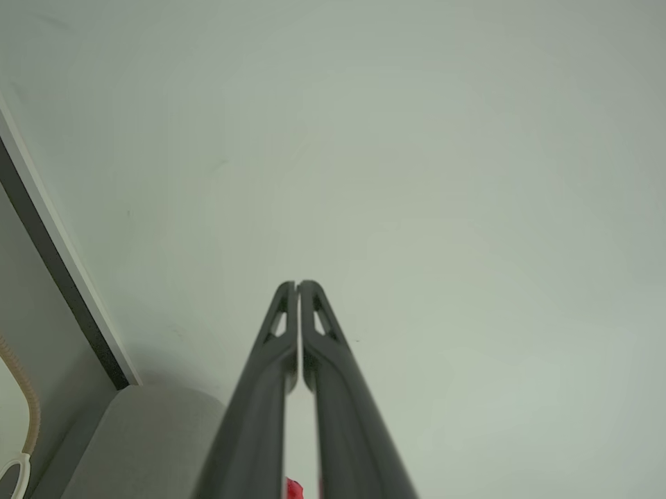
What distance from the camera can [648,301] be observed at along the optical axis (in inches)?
28.62

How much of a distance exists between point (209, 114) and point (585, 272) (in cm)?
72.8

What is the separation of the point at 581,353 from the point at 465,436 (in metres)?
0.385

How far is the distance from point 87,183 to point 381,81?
496 mm

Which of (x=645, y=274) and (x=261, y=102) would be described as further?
(x=645, y=274)

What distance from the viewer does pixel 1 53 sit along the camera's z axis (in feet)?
1.374

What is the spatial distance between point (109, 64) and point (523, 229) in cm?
71.1

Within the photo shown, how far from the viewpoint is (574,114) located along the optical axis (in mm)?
541

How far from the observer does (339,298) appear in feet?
2.259

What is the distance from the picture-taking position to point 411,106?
1.696ft

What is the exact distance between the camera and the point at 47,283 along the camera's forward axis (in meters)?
0.590

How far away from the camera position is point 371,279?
0.672m

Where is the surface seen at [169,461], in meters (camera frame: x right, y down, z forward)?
(-0.273, 0.359, 0.518)

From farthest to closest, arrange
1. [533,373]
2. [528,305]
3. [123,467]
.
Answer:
[533,373] → [528,305] → [123,467]

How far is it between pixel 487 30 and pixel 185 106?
42.8 cm

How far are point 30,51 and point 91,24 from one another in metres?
0.104

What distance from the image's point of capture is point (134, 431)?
1.822 ft

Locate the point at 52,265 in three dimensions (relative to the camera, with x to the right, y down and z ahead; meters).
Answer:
(-0.547, 0.029, 0.590)

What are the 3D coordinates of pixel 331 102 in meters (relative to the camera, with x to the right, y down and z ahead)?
(-0.004, -0.214, 0.505)

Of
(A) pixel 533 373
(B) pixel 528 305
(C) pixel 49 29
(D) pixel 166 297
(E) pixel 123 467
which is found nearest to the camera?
(C) pixel 49 29

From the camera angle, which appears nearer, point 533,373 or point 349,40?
point 349,40

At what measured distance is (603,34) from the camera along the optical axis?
0.489m

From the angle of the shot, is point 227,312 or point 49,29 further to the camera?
point 227,312
